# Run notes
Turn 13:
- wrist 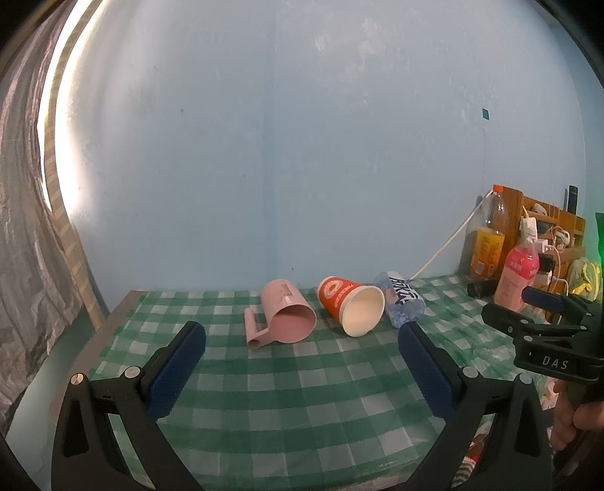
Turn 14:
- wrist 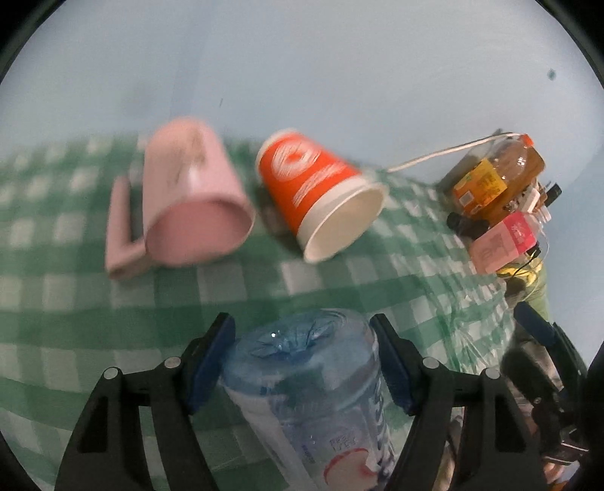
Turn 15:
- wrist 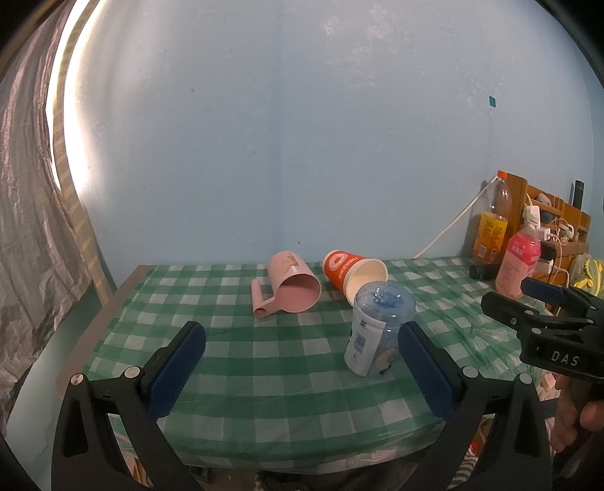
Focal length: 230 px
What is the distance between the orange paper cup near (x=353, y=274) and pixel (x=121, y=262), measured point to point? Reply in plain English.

Close to 55.3 cm.

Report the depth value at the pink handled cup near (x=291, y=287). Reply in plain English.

Maybe 37.7 cm.

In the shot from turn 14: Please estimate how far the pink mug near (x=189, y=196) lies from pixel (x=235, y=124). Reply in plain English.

Close to 18.1 cm.

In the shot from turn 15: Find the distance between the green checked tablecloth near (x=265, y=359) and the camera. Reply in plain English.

Roughly 27.1 cm.

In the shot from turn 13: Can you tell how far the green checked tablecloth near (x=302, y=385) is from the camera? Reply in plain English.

Roughly 26.2 cm.

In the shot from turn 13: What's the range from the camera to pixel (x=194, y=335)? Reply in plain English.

Roughly 9.3 cm from the viewpoint.

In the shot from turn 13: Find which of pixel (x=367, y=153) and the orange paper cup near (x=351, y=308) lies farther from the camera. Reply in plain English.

Farther: pixel (x=367, y=153)

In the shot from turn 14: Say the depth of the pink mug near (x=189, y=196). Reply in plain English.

That's 10.3 cm.

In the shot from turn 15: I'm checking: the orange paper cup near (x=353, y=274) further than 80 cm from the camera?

No.

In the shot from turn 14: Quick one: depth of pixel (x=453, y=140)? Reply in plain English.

It's roughly 33.0 cm from the lens.

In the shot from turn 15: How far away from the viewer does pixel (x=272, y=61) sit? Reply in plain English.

Close to 33.1 cm.

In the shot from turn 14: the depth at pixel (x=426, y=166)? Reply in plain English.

Maybe 38.8 cm.

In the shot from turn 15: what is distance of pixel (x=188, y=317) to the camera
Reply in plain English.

About 32.6 cm from the camera.

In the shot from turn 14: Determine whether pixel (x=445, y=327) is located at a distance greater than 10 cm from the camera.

Yes.

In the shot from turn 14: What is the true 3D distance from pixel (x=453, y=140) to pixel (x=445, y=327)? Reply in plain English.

Straight line: 33.6 cm.

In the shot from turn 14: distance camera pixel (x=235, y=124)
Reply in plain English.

I'd estimate 23.6 cm.

